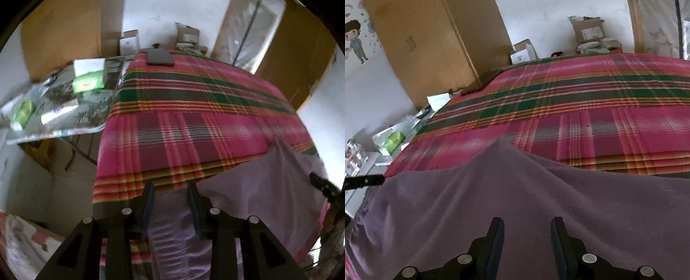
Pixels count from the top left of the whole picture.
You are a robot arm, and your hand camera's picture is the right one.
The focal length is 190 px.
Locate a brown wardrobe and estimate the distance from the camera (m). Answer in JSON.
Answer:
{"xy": [431, 31], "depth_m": 0.978}

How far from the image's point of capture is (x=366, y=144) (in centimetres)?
117.1

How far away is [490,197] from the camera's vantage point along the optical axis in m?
0.171

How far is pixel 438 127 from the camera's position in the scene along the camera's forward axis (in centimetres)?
40.9

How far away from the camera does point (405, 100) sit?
148.7 cm

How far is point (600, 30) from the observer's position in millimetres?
1001

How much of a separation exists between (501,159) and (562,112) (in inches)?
5.21

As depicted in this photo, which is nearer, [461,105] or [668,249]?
[668,249]

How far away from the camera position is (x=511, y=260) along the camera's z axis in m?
0.118

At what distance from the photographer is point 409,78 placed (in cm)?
133.5

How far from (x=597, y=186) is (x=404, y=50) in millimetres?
1547

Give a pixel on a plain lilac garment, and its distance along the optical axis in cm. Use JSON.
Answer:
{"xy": [623, 208], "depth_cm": 12.2}

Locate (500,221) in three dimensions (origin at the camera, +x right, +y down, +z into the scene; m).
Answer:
(-0.010, 0.047, 0.104)

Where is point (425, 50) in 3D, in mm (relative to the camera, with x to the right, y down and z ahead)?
(-625, -632, 1096)

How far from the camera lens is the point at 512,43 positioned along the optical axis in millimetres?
1462

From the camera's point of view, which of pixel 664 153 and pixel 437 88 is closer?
pixel 664 153

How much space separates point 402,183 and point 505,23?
1.512 metres

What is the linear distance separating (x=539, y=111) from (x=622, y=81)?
176 mm

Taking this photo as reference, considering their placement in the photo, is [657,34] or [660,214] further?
[657,34]
